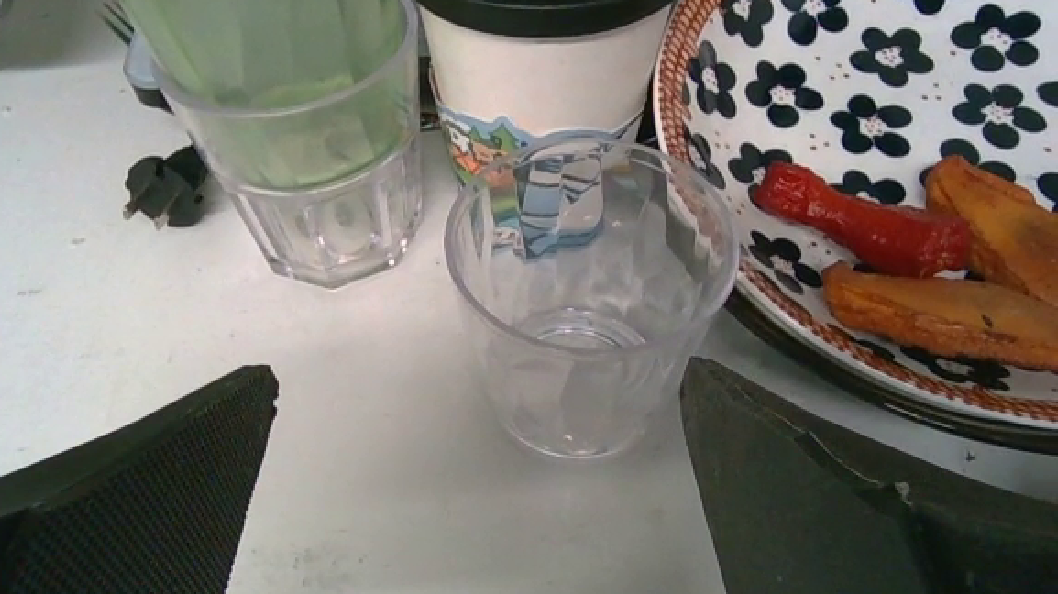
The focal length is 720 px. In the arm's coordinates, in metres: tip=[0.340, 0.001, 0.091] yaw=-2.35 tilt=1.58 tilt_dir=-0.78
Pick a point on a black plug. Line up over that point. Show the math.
Black plug: pixel (164, 186)
Spot straight below the gripper: (477, 538)
Offset right in the image: about -0.122 m
Offset up in the image: about 0.133 m
Image right, in the arm's axes = (cos(yaw), sin(yaw)) = (cos(-2.35), sin(-2.35)) = (-0.703, -0.711)
Image up, in the arm's axes = (-sin(yaw), cos(yaw)) = (0.711, -0.703)
Move = offset right * image right + offset up * image up = -0.122 * (-0.703, -0.711) + 0.133 * (0.711, -0.703) = (0.180, -0.007) m
Target = tip + move = (0.340, 0.001) + (0.180, -0.007) = (0.520, -0.006) m
Distance to move = sqrt(0.180^2 + (-0.007)^2) = 0.180 m
Already lined up (within 0.02 m)? 0.180 >= 0.02, so no
